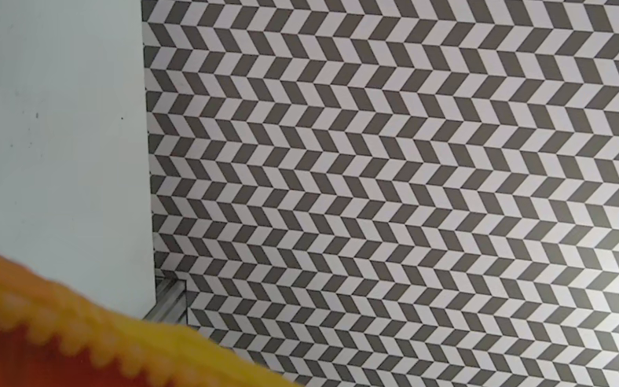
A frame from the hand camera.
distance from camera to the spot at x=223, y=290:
71.1 centimetres
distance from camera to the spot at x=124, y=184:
54.4 centimetres
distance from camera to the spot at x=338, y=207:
63.5 centimetres
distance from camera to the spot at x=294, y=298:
69.4 centimetres
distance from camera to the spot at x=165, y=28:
59.2 centimetres
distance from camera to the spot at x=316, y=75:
58.1 centimetres
